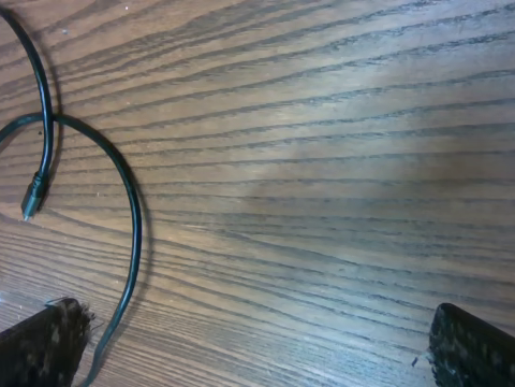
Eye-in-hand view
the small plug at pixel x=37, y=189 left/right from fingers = 14.3 centimeters left
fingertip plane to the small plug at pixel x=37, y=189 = 12.4 centimeters
